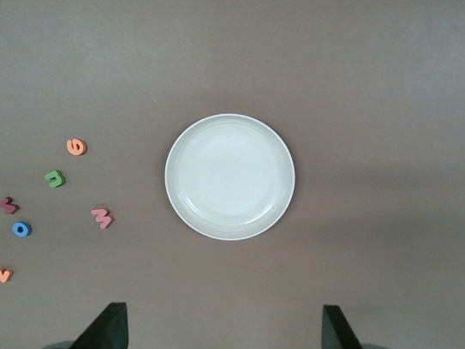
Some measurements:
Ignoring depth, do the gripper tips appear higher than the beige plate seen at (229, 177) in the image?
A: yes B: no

B: no

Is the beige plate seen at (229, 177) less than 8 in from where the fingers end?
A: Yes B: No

B: No

